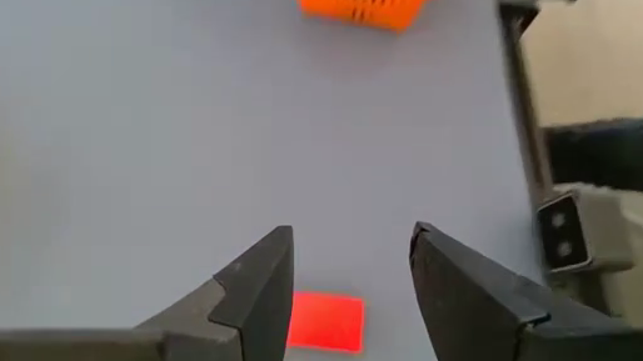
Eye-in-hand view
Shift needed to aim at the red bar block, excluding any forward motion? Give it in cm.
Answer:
Left: 0.3 cm, then down: 11.6 cm.
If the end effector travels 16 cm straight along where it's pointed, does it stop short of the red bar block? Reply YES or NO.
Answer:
NO.
